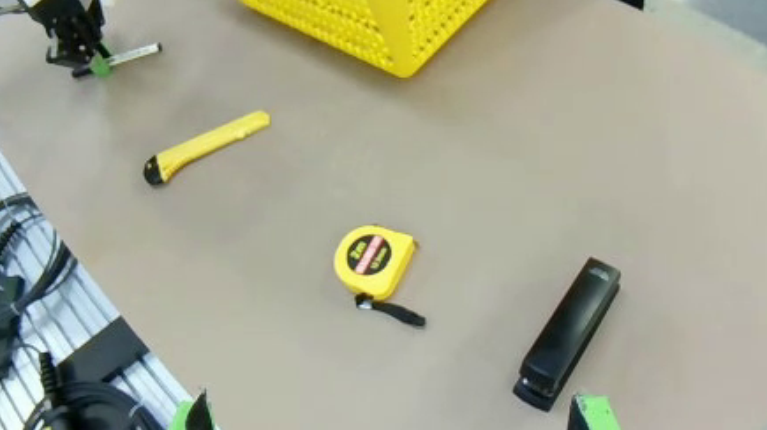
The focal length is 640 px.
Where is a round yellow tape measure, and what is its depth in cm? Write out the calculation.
Pixel: (374, 254)
Edge pixels: (371, 227), (382, 311)
Apparent span = √((382 - 371)² + (311 - 227)²) = 85 px
True span ≈ 7.2 cm
Depth = focal length · true span / apparent span = 640 · 7.2 / 85 = 54.2 cm
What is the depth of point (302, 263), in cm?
56.5
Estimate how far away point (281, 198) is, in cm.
60.6
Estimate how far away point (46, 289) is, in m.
0.76
